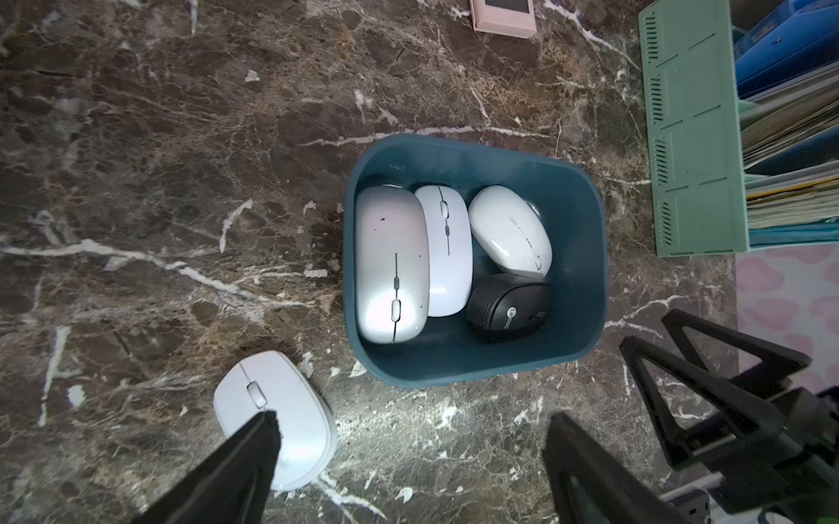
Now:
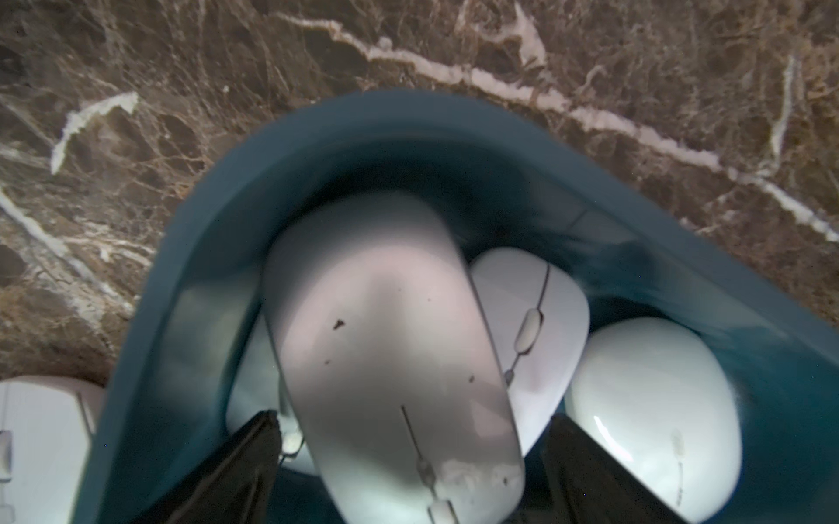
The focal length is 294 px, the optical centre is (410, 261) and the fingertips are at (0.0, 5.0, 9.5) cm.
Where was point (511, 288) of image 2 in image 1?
[430, 198]
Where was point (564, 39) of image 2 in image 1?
[400, 111]
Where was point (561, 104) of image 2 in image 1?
[411, 131]
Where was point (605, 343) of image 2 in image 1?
[474, 205]
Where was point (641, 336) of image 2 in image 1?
[483, 196]
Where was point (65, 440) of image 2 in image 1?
[282, 371]
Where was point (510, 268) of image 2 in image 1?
[425, 192]
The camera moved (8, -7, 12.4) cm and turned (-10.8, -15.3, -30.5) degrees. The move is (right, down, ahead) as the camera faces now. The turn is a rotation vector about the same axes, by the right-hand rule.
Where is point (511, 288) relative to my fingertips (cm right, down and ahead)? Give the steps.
Same point in image 1: (430, 198)
Lens distortion: small, but non-square pixels can throw off triangulation
Depth by eye: about 10.0 cm
Right of the camera = (x - centre x) * depth / focal length = (511 - 410) * 10.0 / 294 = 3.4 cm
Down from the camera = (y - centre y) * depth / focal length = (288 - 261) * 10.0 / 294 = 0.9 cm
Offset = (right, down, depth) - fingertips = (3.4, 0.9, 10.0) - (0.0, 5.0, 9.5) = (3.4, -4.1, 0.5) cm
Is that point where the fingertips would close? no
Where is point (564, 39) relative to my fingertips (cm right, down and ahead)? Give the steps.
Same point in image 1: (400, 111)
Lens distortion: small, but non-square pixels can throw off triangulation
Depth by eye: about 10.2 cm
Right of the camera: about 5.4 cm
Down from the camera: about -7.2 cm
Offset = (right, down, depth) - fingertips = (5.4, -7.2, 10.2) - (0.0, 5.0, 9.5) = (5.4, -12.2, 0.7) cm
Is that point where the fingertips would close? no
